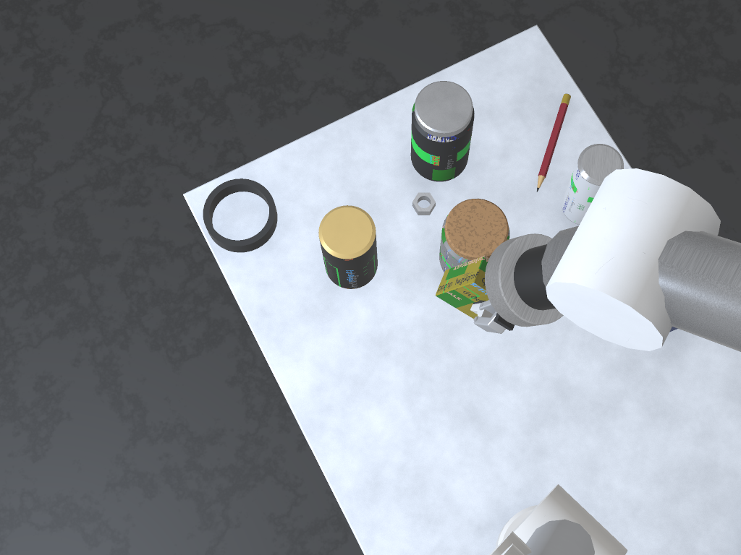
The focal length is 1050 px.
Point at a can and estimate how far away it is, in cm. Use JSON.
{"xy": [589, 179], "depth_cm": 120.9}
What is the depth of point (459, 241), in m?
1.21
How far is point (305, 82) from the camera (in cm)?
242.9
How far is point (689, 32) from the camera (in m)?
2.44
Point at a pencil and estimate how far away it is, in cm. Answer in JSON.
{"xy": [553, 139], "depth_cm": 136.0}
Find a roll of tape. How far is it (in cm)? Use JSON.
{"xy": [231, 189], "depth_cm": 134.6}
